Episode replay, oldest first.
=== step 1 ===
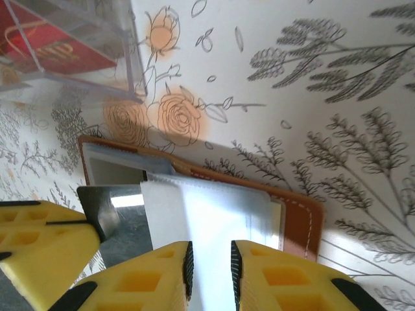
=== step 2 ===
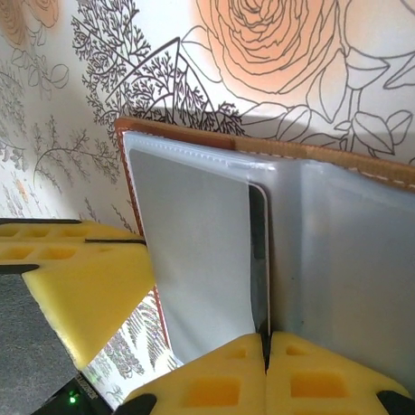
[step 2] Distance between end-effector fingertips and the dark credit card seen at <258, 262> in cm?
2.8 cm
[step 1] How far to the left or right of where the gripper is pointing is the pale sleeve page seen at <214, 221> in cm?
Right: 0.1 cm
